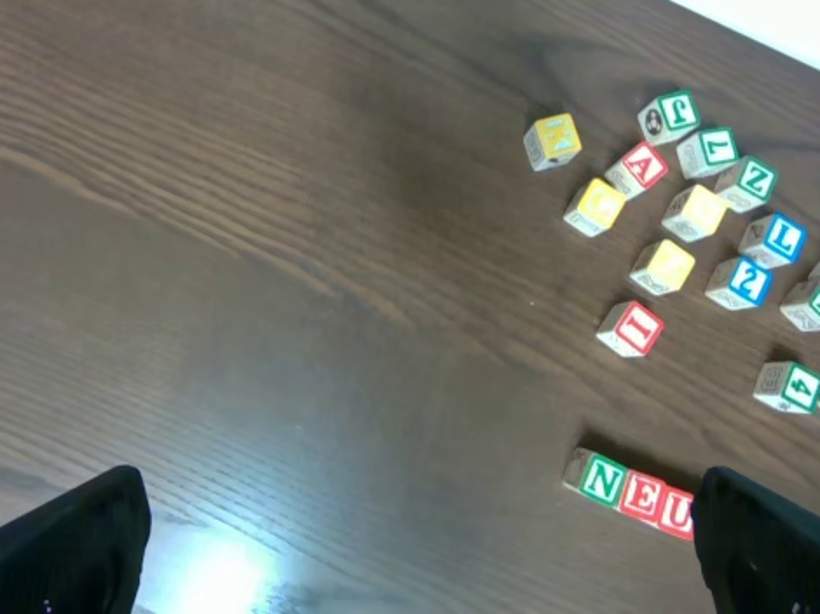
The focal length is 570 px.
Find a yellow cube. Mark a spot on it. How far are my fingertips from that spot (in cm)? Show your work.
Where the fingertips would meet: pixel (410, 501), depth ≈ 9.5 cm
Yellow cube: pixel (665, 262), depth ≈ 42.5 cm
Forward = object depth − fingertip depth = 42.5 − 9.5 = 33.0 cm
Right of the fingertips ≈ 18.9 cm
Down from the fingertips ≈ -6.2 cm
Distance = √(forward² + right² + down²) = √(33.0² + 18.9² + (-6.2)²) = 38.5 cm
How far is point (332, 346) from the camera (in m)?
0.42
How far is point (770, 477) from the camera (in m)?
0.45
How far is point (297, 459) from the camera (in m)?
0.40
